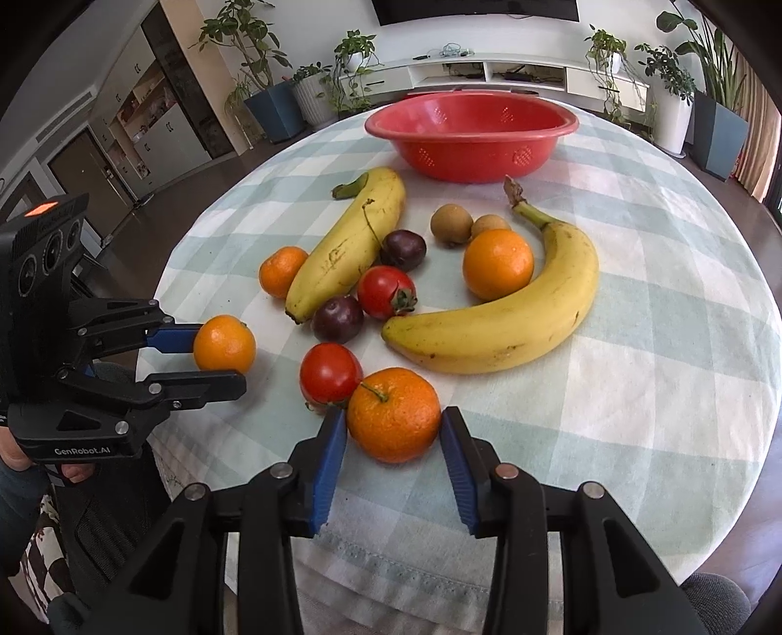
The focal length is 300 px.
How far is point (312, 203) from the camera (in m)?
0.271
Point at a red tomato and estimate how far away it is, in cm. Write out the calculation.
Pixel: (386, 289)
Opposite edges: (358, 299), (412, 283)
Span in pixels = sqrt((412 - 358)**2 + (299 - 283)**2) = 56 px
Actual span ~ 2.9 cm
Distance = focal length * actual span / span in pixels = 300 * 2.9 / 56 = 15.5 cm
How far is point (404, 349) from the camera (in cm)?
13.8
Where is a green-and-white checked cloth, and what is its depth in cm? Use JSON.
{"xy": [639, 373], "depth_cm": 11.5}
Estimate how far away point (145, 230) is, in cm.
222.5
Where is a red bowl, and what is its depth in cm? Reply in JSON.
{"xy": [465, 135], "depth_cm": 15.5}
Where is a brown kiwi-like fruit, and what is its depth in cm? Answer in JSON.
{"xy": [452, 221], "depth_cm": 17.5}
